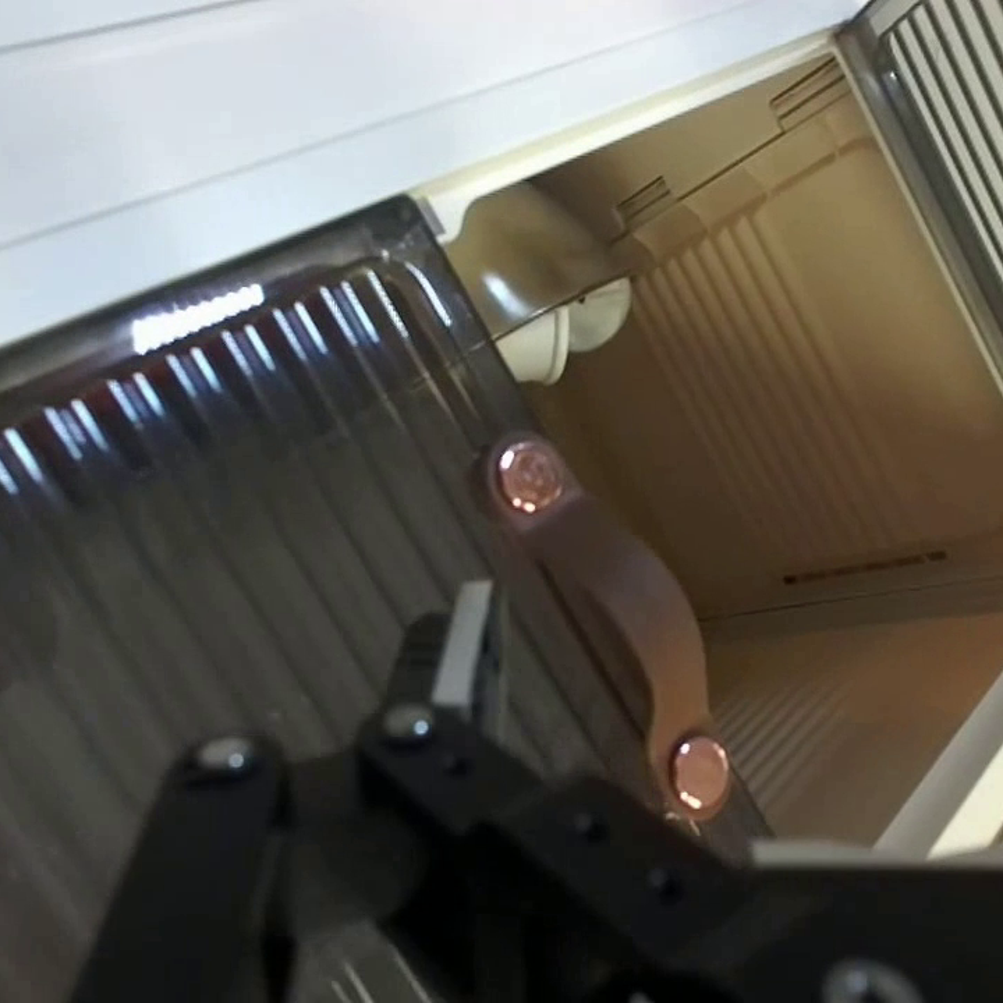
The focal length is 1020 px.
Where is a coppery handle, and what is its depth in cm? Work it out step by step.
Location: (609, 576)
Edge pixels: (513, 436), (729, 782)
Span in the image = sqrt((729 - 513)^2 + (782 - 436)^2) = 408 px
Physical span ≈ 9.2 cm
Distance from the camera = focal length * physical span / span in the image = 1020 * 9.2 / 408 = 23.0 cm
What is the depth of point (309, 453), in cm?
20.2
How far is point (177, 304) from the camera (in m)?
0.19
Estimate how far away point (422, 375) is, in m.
0.22
